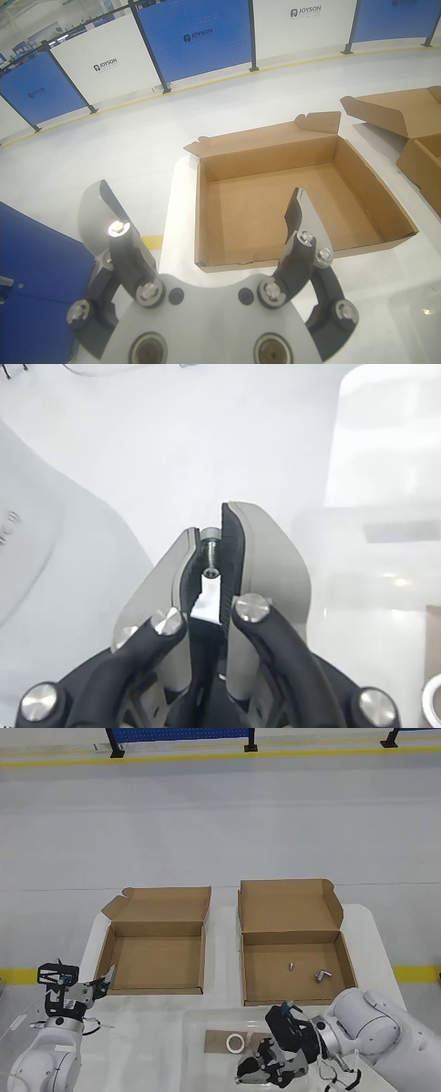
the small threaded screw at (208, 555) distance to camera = 12cm
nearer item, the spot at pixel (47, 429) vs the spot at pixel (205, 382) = the spot at pixel (205, 382)
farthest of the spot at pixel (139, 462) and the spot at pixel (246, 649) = the spot at pixel (139, 462)
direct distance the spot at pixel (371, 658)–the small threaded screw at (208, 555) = 26cm
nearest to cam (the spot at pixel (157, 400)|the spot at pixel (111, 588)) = the spot at pixel (111, 588)
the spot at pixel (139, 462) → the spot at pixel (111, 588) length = 170cm
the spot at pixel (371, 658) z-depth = 32cm
